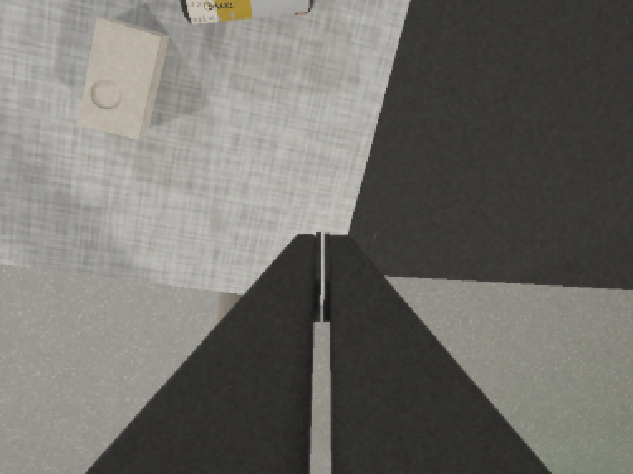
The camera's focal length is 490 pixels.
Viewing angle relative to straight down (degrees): 25
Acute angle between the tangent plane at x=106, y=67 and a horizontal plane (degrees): 0
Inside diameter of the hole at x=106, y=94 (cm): 2.6
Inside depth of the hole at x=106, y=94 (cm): 0.3
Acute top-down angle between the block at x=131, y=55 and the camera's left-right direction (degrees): 72
